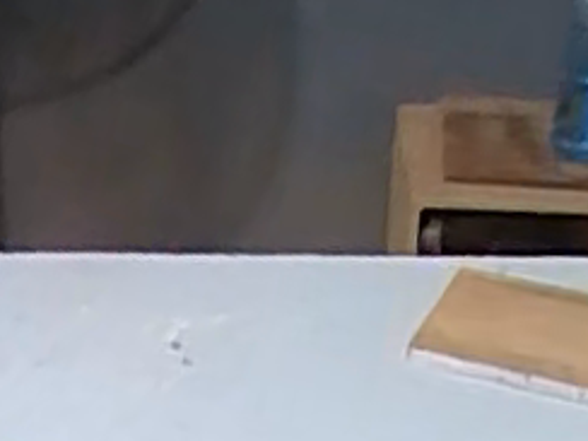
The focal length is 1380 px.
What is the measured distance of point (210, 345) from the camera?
986mm

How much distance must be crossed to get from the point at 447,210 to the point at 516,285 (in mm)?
1249

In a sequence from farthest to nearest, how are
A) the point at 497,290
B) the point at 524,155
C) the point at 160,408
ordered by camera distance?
the point at 524,155
the point at 497,290
the point at 160,408

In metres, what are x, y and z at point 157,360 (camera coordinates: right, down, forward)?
(-0.098, 0.101, 0.992)

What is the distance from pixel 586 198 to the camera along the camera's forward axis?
7.548 ft

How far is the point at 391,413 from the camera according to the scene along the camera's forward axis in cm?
92.7

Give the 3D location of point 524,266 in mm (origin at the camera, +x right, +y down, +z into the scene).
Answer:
(185, 37, 1127)

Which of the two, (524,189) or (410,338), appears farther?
(524,189)

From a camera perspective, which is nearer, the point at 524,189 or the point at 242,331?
the point at 242,331

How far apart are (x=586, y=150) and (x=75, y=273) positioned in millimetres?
1429

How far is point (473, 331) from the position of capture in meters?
0.999

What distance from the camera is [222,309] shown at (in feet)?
3.321

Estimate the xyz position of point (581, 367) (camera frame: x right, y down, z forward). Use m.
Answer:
(0.203, 0.104, 0.989)

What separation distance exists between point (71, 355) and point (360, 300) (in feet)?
0.713

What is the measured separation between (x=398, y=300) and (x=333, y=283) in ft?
0.200

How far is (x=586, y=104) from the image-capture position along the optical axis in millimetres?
2234

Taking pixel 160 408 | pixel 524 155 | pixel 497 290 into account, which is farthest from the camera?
pixel 524 155

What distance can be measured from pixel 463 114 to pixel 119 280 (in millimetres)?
1384

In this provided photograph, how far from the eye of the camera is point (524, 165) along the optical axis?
2290 mm

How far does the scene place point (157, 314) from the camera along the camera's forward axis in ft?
3.399

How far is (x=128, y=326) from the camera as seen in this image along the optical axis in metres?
1.026

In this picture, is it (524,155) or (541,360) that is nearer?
(541,360)

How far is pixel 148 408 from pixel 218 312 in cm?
10.1
